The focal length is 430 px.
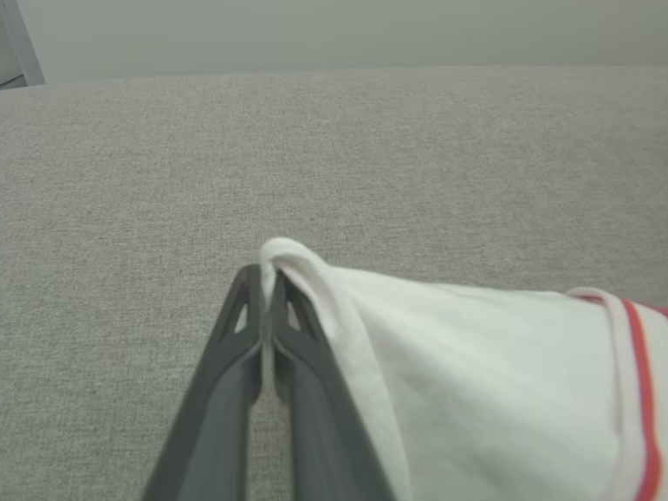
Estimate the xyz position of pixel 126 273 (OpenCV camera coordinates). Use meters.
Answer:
(-0.094, 0.010, 0.178)

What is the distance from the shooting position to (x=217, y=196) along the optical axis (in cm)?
21.9

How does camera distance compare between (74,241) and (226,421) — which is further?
(74,241)

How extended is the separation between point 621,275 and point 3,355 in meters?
0.265

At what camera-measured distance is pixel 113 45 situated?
53.4 centimetres

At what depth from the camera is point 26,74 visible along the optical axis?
538mm

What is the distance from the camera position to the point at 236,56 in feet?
1.892

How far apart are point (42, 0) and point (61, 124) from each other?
364 mm

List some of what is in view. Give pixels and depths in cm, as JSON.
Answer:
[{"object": "sleeve hem", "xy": [295, 263], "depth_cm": 9.3}]

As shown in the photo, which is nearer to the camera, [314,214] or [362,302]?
[362,302]

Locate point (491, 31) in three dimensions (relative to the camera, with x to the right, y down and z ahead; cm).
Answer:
(21.0, -29.7, 61.4)

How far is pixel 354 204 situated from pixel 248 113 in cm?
12.1

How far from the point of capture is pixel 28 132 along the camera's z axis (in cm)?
25.8

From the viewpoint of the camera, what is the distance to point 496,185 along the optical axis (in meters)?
0.246

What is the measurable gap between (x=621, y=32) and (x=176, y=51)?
61.6 centimetres

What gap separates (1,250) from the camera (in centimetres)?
17.9

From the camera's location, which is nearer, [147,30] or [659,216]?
[659,216]

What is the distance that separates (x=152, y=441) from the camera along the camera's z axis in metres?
0.134
